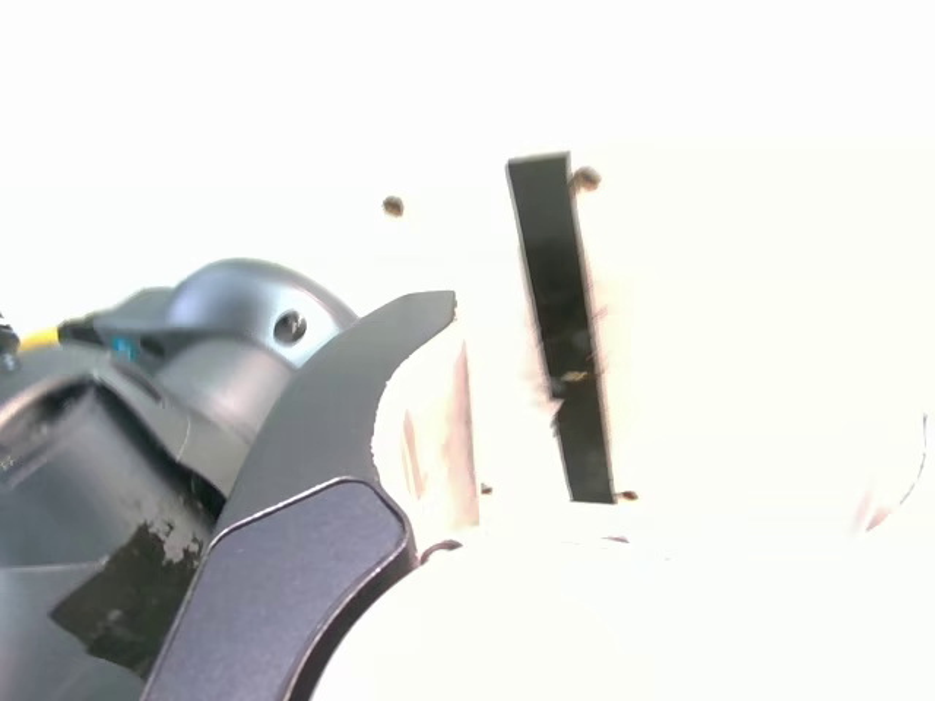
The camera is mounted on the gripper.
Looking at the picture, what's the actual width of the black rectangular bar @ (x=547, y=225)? 1.8 centimeters
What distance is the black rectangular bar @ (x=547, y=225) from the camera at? 18.1 centimeters
